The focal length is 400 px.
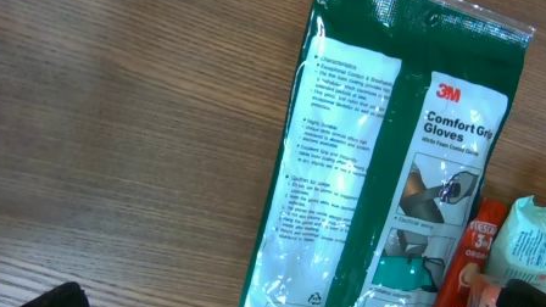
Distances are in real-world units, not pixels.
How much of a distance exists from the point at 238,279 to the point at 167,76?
131mm

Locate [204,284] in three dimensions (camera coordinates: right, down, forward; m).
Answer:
(-0.043, 0.082, 0.249)

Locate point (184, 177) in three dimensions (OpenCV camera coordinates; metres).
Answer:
(-0.052, 0.014, 0.238)

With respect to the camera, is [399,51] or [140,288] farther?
[140,288]

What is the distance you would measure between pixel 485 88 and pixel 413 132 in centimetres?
5.3

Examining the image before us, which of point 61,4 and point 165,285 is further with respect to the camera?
point 165,285

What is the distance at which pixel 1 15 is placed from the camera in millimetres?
219

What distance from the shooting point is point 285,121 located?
227 mm

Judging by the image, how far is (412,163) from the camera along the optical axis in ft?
0.749

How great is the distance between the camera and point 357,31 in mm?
219

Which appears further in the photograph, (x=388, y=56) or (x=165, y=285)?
(x=165, y=285)

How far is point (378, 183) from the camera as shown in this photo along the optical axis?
0.753 ft

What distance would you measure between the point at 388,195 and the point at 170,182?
12.9 cm

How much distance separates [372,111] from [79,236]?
0.612 feet

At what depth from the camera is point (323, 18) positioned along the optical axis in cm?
21.9

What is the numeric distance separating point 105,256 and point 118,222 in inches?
0.90

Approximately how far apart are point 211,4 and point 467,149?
0.563 feet

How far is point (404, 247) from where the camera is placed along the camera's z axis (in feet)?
0.778

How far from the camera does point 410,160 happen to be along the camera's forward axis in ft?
0.748

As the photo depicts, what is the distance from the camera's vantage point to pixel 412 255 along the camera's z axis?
23.9cm

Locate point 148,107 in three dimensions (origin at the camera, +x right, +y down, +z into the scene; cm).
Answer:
(-7.1, -2.6, 23.1)
